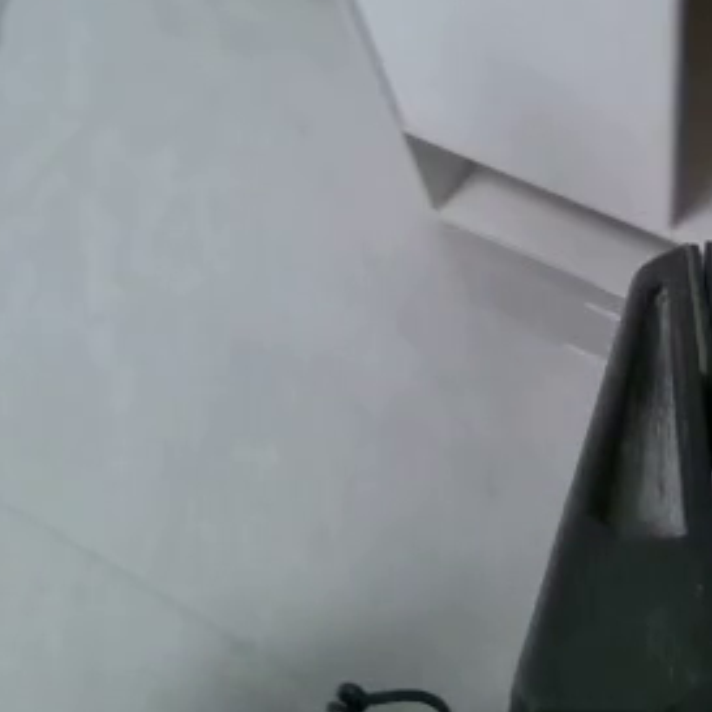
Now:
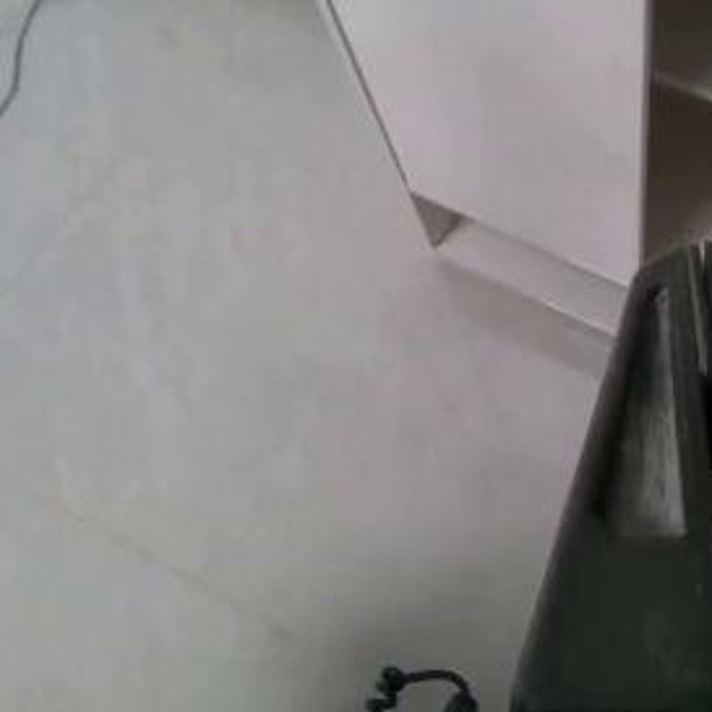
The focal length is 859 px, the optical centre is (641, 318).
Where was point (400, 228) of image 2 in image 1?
[398, 189]
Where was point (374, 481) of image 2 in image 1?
[356, 472]
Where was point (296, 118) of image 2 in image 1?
[287, 79]
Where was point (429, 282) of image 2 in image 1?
[429, 247]
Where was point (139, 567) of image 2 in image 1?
[80, 570]
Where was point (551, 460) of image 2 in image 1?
[563, 448]
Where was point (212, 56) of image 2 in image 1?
[201, 16]
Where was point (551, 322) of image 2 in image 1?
[566, 292]
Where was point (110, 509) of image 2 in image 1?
[53, 504]
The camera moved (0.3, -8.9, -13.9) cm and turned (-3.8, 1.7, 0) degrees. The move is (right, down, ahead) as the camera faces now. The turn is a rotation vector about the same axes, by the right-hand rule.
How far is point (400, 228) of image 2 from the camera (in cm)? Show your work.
In image 1: (398, 189)
Lens distortion: small
Without the rotation = (398, 189) rotated by (3.8, -1.7, 0) degrees = (367, 129)
Shift in y = 129 − 228 = -99 px
Pixels from centre = 129 − 318 = -189 px
Depth = (focal length × move down − pixels from centre × move ahead) / shift = (859 × (-8.9) − (-189) × (-13.9)) / (-99) = (-7645.1 − 2627.1) / (-99) = -10272.2 / (-99) = 103.8 cm
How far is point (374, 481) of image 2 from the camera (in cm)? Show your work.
In image 1: (356, 472)
Lens distortion: small
Without the rotation = (356, 472) rotated by (3.8, -1.7, 0) degrees = (330, 415)
Shift in y = 415 − 481 = -66 px
Pixels from centre = 415 − 318 = 97 px
Depth = (focal length × move down − pixels from centre × move ahead) / shift = (859 × (-8.9) − 97 × (-13.9)) / (-66) = (-7645.1 − (-1348.3)) / (-66) = -6296.8 / (-66) = 95.4 cm
